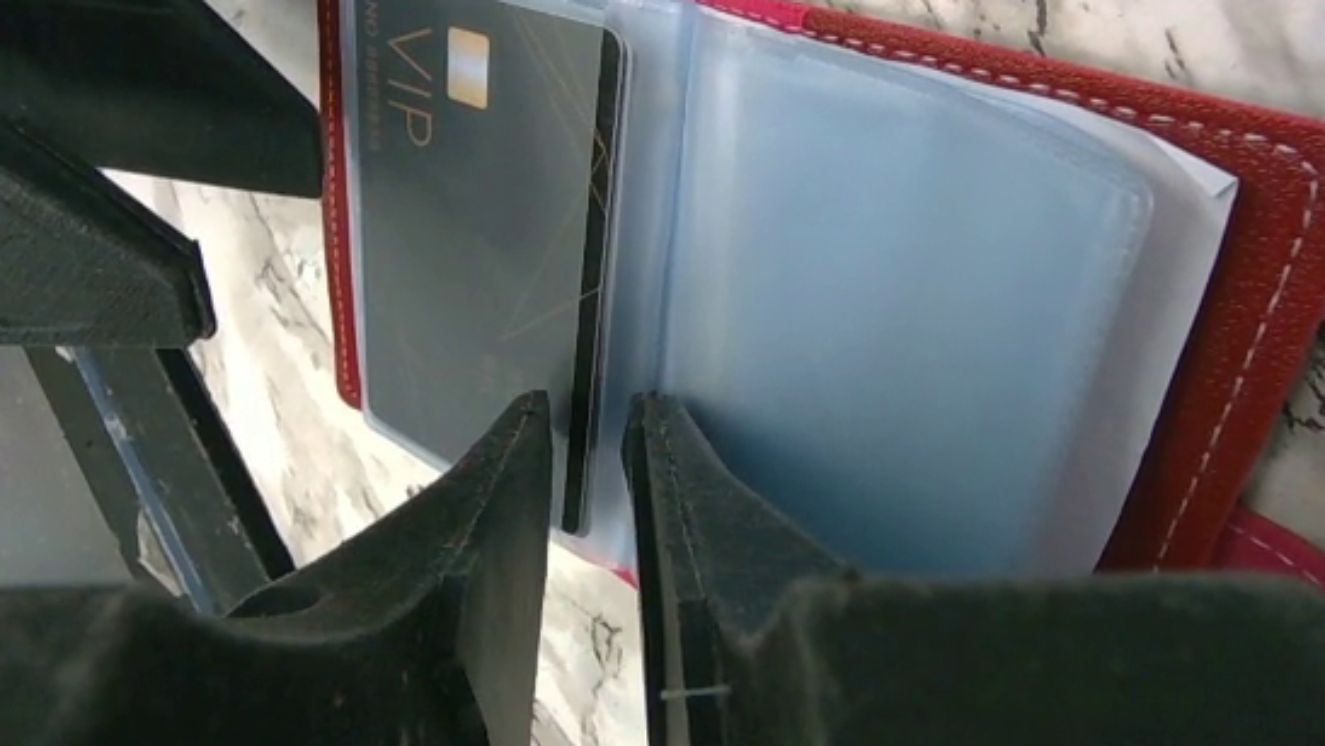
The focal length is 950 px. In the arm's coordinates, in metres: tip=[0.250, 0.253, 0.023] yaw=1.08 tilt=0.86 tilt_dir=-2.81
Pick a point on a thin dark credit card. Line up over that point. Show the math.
Thin dark credit card: at (485, 95)
Spot straight below the gripper: (598, 414)
Error right in the picture ≈ -0.018 m
Error up in the picture ≈ 0.048 m
Picture right, in the arm's axes = (cos(yaw), sin(yaw)) = (cos(1.08), sin(1.08)) = (0.471, 0.882)
Picture up, in the arm's axes = (-sin(yaw), cos(yaw)) = (-0.882, 0.471)
Move = error right × picture right + error up × picture up = -0.018 × (0.471, 0.882) + 0.048 × (-0.882, 0.471) = (-0.051, 0.007) m
Goal = tip + move = (0.250, 0.253) + (-0.051, 0.007) = (0.199, 0.260) m
Distance to move = √((-0.051)² + 0.007²) = 0.051 m
Lined up before moving (within 0.02 m)? 0.051 ≥ 0.02, so no
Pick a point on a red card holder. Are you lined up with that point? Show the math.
Red card holder: at (1309, 173)
Spot straight below the gripper: (598, 414)
Error right in the picture ≈ 0.085 m
Error up in the picture ≈ 0.047 m
Picture right, in the arm's axes = (cos(yaw), sin(yaw)) = (cos(1.08), sin(1.08)) = (0.471, 0.882)
Picture up, in the arm's axes = (-sin(yaw), cos(yaw)) = (-0.882, 0.471)
Move = error right × picture right + error up × picture up = 0.085 × (0.471, 0.882) + 0.047 × (-0.882, 0.471) = (-0.001, 0.097) m
Goal = tip + move = (0.250, 0.253) + (-0.001, 0.097) = (0.249, 0.350) m
Distance to move = √((-0.001)² + 0.097²) = 0.097 m
Lined up (within 0.02 m)? 0.097 ≥ 0.02, so no
